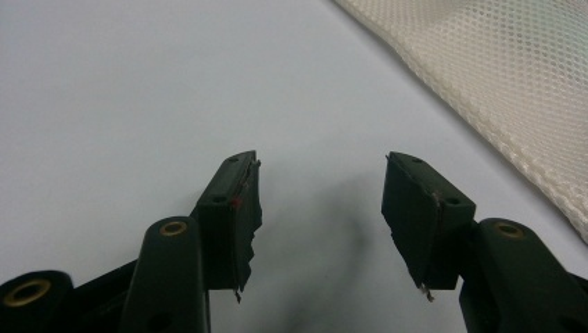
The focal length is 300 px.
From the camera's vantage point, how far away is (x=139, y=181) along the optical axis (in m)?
0.125

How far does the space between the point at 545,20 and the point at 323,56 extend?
0.122 m

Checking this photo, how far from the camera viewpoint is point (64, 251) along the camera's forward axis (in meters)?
0.108

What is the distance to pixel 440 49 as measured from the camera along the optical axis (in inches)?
6.45

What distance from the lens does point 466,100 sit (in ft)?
0.483

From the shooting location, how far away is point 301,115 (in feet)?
0.483

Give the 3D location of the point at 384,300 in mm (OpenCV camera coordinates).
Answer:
(31, 46, 102)

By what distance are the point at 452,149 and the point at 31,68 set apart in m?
0.220

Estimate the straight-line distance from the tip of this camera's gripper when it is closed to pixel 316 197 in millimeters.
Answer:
16

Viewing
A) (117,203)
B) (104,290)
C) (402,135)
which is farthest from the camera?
(402,135)

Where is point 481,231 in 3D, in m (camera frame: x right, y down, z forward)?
(0.042, 0.015, 0.068)

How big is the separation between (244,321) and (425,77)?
14.1 cm

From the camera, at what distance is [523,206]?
0.124m

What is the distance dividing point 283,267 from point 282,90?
3.52 inches

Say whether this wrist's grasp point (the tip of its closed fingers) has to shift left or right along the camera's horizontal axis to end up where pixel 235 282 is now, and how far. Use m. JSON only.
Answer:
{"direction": "left", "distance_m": 0.024}

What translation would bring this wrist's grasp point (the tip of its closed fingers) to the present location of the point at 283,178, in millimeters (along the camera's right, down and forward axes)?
(-14, 3, 16)

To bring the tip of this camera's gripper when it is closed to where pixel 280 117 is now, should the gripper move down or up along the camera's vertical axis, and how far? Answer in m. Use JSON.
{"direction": "up", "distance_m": 0.026}

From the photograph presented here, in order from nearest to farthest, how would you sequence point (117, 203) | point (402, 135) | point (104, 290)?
point (104, 290) < point (117, 203) < point (402, 135)

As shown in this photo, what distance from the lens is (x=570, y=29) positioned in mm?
162

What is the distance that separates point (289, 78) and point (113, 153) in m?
0.092

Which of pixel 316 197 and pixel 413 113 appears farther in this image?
pixel 413 113

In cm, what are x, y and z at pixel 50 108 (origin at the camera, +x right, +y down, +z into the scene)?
(-11.9, -2.8, 14.5)

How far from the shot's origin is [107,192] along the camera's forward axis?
4.79 inches

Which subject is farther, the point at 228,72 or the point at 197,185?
the point at 228,72

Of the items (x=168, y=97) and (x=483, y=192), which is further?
(x=168, y=97)

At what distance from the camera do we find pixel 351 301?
10.2 centimetres

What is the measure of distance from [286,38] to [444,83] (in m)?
0.093
